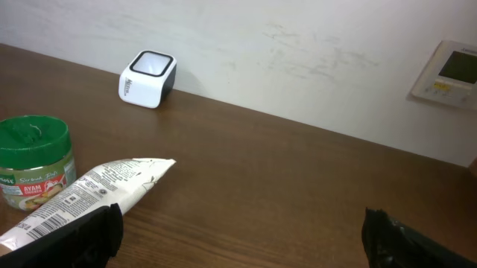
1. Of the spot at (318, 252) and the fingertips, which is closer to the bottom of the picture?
The spot at (318, 252).
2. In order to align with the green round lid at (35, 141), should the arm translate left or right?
Left.
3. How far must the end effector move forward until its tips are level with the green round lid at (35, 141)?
5.3 inches.
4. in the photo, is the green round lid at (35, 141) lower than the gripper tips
No.
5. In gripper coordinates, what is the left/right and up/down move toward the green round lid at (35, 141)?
Left: 7.7 inches and down: 1.3 inches.
